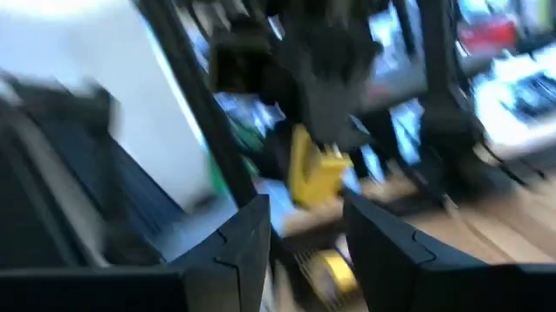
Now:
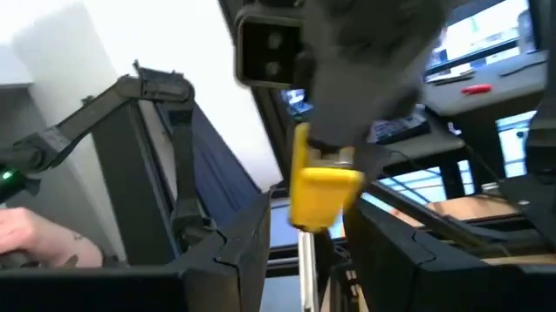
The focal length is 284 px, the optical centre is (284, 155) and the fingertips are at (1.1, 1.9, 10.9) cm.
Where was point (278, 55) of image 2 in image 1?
[240, 72]
